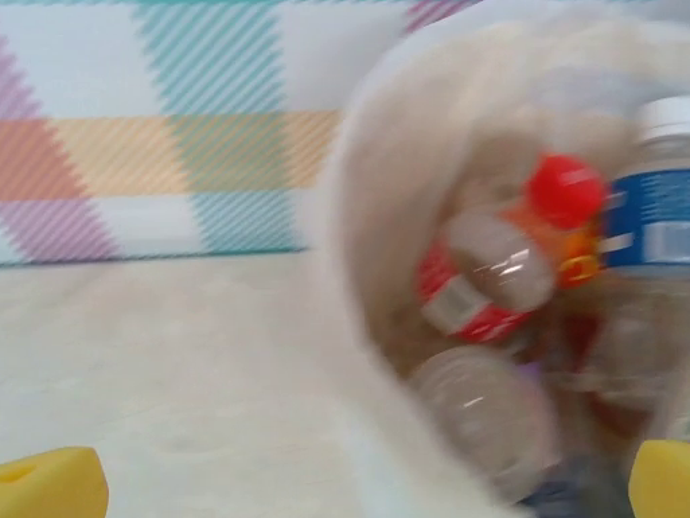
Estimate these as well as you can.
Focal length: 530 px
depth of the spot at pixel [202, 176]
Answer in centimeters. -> That's 45.8 cm.
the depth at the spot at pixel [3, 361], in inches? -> Estimated at 18.2 in.
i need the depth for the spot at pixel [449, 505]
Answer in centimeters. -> Maybe 14.2 cm.
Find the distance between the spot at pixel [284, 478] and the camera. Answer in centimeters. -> It's 41.7 cm away.
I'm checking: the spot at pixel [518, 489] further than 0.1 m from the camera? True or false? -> True
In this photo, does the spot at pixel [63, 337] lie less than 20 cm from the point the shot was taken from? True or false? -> False
